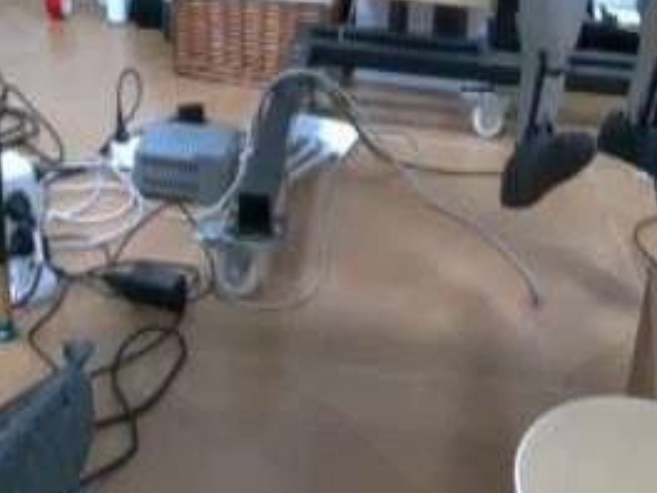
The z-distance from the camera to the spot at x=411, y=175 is 1.77 m.
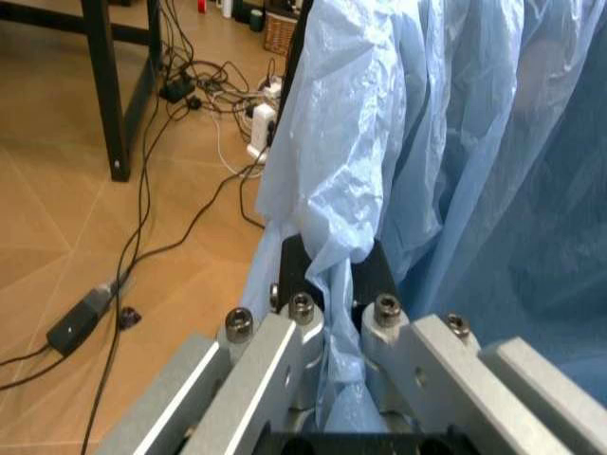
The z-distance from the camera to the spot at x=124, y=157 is 1.04 m.
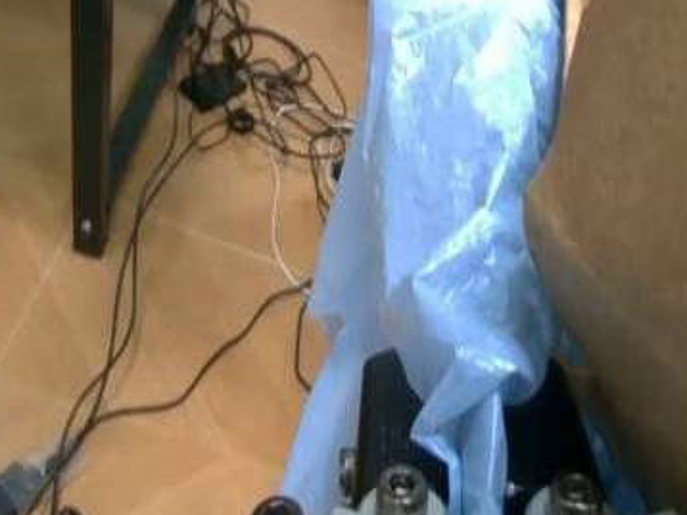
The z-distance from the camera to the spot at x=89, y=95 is 1.10 m.
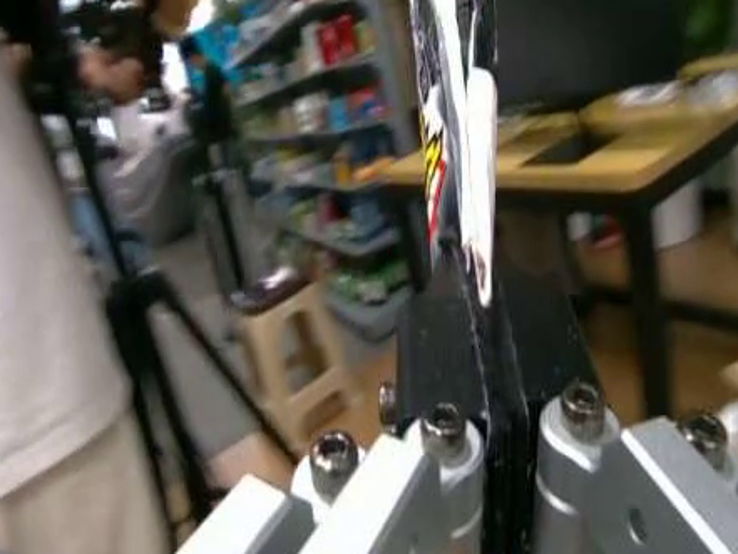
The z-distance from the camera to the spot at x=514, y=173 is 1.24 m.
